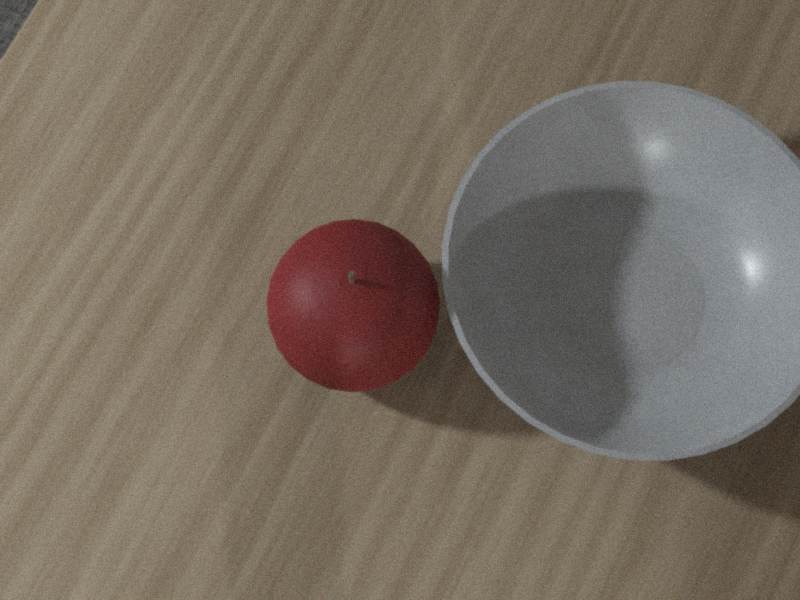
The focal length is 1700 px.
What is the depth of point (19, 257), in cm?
81.3
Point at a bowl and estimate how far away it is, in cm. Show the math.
Pixel: (631, 270)
Opposite edges: (621, 81), (621, 457)
Span in the image = 457 - 81 = 376 px
Actual span ≈ 17.7 cm
Depth = focal length · actual span / span in the image = 1700 · 17.7 / 376 = 80.0 cm
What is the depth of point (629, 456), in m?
0.732
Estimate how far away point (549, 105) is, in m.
0.782
